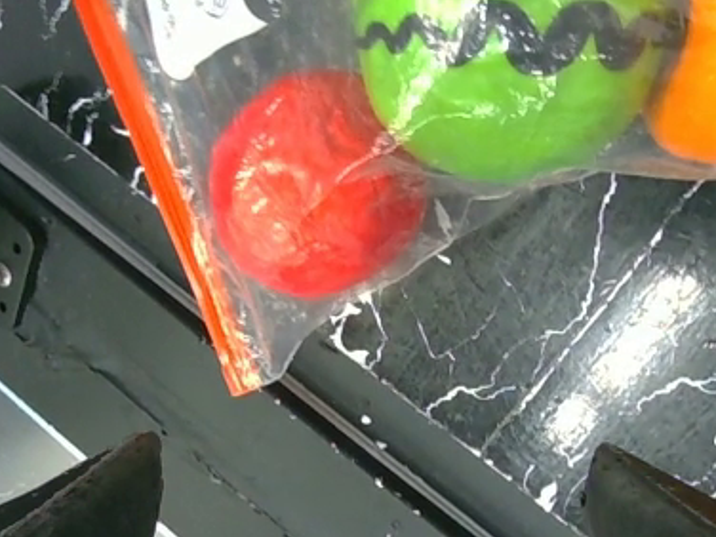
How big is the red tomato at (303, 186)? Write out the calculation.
True size ≈ 7.0 cm
Edges: (251, 99), (362, 284)
Apparent size = √((362 − 251)² + (284 − 99)²) = 216 px
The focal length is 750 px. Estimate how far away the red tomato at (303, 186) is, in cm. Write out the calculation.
Depth = focal length × true size / apparent size = 750 × 7.0 / 216 = 24.3 cm
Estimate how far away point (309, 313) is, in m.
0.28
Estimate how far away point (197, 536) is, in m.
0.41
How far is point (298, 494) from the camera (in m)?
0.37
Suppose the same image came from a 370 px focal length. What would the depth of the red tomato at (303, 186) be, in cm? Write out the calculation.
Depth = focal length × true size / apparent size = 370 × 7.0 / 216 = 12.0 cm
